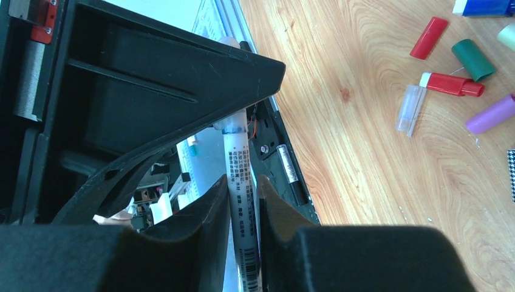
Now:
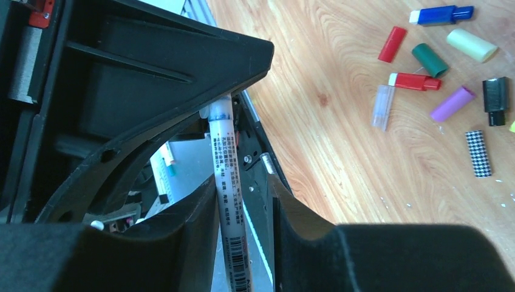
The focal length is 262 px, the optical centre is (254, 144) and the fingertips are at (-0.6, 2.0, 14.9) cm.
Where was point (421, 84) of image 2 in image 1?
[458, 88]
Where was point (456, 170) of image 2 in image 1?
[490, 190]
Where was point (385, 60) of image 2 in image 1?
[418, 56]
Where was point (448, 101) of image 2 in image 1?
[489, 112]
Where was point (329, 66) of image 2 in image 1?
[354, 57]
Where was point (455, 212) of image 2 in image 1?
[483, 236]
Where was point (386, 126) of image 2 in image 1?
[412, 131]
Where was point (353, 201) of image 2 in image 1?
[369, 206]
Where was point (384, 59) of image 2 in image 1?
[417, 56]
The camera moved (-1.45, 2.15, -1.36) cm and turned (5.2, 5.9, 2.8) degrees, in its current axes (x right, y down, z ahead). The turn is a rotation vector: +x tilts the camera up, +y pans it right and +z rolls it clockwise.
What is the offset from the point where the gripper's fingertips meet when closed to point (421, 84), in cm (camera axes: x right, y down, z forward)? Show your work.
In image 1: (458, 88)
Lens distortion: small
Without the rotation = (458, 88) rotated by (-5.2, -5.9, -2.8) degrees = (413, 107)
Parallax in y = 107 - 84 = 23 px
Pixels from centre = 107 - 144 = -37 px
Depth = (focal length * move down - pixels from centre * move ahead) / parallax = (262 * 2.15 - (-37) * (-1.36)) / 23 = (563.3 - 50.32) / 23 = 512.98 / 23 = 22.3 cm
Right of the camera = (x - centre x) * depth / focal length = (421 - 254) * 22.3 / 262 = 14.2 cm
Down from the camera = (y - centre y) * depth / focal length = (84 - 144) * 22.3 / 262 = -5.1 cm
Offset = (right, down, depth) - fingertips = (14.2, -5.1, 22.3) - (-0.6, 2.0, 14.9) = (14.8, -7.1, 7.4) cm
Between the fingers? no
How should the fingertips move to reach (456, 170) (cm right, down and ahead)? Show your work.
In image 1: (490, 190)
Lens distortion: small
Without the rotation = (490, 190) rotated by (-5.2, -5.9, -2.8) degrees = (451, 200)
Parallax in y = 200 - 170 = 30 px
Pixels from centre = 200 - 144 = 56 px
Depth = (focal length * move down - pixels from centre * move ahead) / parallax = (262 * 2.15 - 56 * (-1.36)) / 30 = (563.3 - (-76.16)) / 30 = 639.46 / 30 = 21.3 cm
Right of the camera ≈ 16.6 cm
Down from the camera ≈ 2.2 cm
Offset = (right, down, depth) - fingertips = (16.6, 2.2, 21.3) - (-0.6, 2.0, 14.9) = (17.2, 0.2, 6.4) cm
Between the fingers? no
